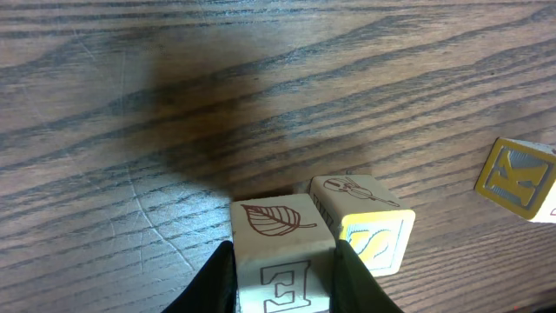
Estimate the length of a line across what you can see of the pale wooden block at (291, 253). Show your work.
Real span ≈ 2.9 cm
Edge pixels: (236, 259), (333, 250)
Span in pixels = √((333 − 236)² + (259 − 250)²) = 97 px
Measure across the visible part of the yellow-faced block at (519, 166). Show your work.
Real span ≈ 3.2 cm
Edge pixels: (514, 212), (523, 141)
Span in pixels = √((523 − 514)² + (212 − 141)²) = 72 px
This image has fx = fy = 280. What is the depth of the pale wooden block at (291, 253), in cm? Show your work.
Distance from the camera = focal length × real span / span in pixels = 280 × 2.9 / 97 = 8.4 cm
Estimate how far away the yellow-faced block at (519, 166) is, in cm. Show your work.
Distance from the camera = focal length × real span / span in pixels = 280 × 3.2 / 72 = 12.4 cm
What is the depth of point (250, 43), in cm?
9.7
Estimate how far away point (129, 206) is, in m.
0.108
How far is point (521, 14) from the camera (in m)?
0.116
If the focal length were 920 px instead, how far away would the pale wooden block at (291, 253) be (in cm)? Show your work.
Distance from the camera = focal length × real span / span in pixels = 920 × 2.9 / 97 = 27.5 cm
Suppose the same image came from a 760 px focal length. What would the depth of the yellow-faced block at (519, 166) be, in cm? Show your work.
Distance from the camera = focal length × real span / span in pixels = 760 × 3.2 / 72 = 33.8 cm
